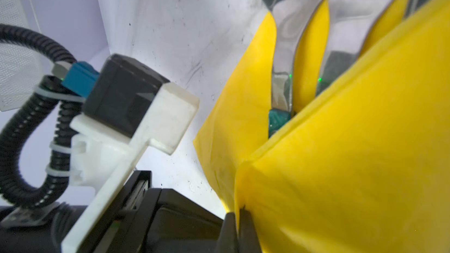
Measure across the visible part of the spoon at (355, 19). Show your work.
True size ≈ 1.7 cm
Edges: (328, 2), (370, 29)
Apparent size = √((370 - 328)² + (29 - 2)²) = 50 px
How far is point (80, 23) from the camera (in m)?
0.45
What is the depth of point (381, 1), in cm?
5.6
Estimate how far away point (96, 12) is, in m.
0.46
